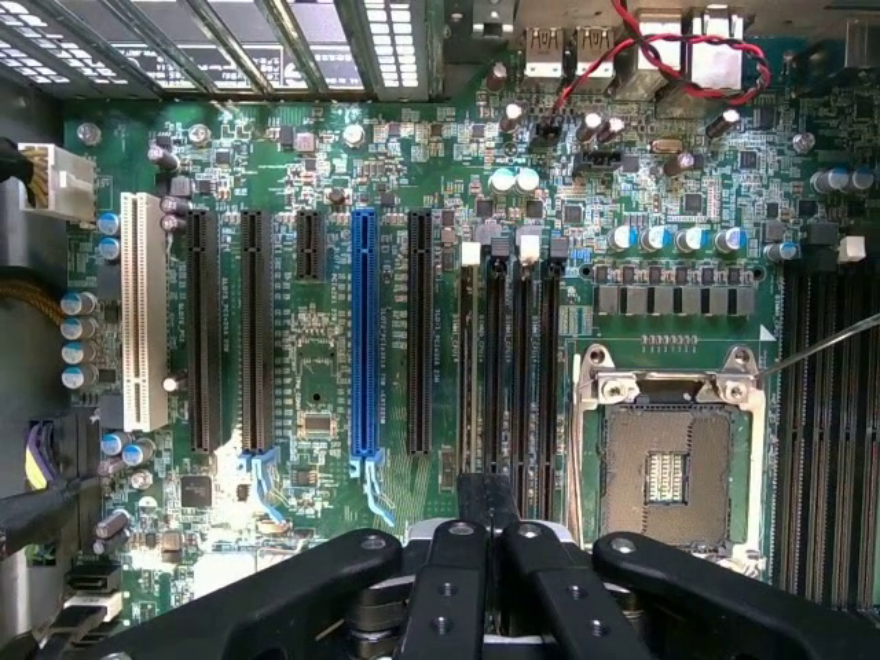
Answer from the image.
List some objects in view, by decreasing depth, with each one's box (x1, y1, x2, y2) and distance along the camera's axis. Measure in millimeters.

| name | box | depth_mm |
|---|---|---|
| silver cylindrical capacitor | [95, 509, 131, 539] | 204 |
| black PCIe slot | [407, 209, 433, 455] | 202 |
| silver cylindrical capacitor | [121, 437, 155, 468] | 200 |
| silver cylindrical capacitor | [62, 340, 98, 366] | 198 |
| silver cylindrical capacitor | [674, 227, 705, 253] | 198 |
| silver cylindrical capacitor | [763, 242, 799, 263] | 198 |
| silver cylindrical capacitor | [810, 168, 850, 195] | 197 |
| silver cylindrical capacitor | [714, 227, 745, 253] | 197 |
| silver cylindrical capacitor | [60, 316, 99, 341] | 196 |
| silver cylindrical capacitor | [60, 292, 98, 316] | 196 |
| blue PCIe slot | [351, 208, 380, 458] | 196 |
| black PCIe slot | [186, 210, 223, 452] | 195 |
| black PCIe slot | [241, 210, 274, 452] | 194 |
| silver cylindrical capacitor | [595, 117, 626, 144] | 192 |
| silver cylindrical capacitor | [576, 113, 602, 143] | 192 |
| silver cylindrical capacitor | [147, 144, 180, 172] | 192 |
| silver cylindrical capacitor | [663, 151, 696, 176] | 191 |
| silver cylindrical capacitor | [705, 109, 741, 139] | 190 |
| silver cylindrical capacitor | [499, 103, 524, 133] | 190 |
| white PCI slot | [121, 192, 169, 432] | 189 |

